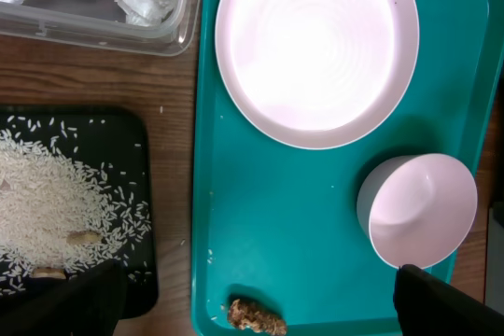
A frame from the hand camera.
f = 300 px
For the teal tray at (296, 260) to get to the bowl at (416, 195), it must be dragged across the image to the right.
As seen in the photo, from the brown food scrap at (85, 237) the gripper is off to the right.
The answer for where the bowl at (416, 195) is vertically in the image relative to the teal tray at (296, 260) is up.
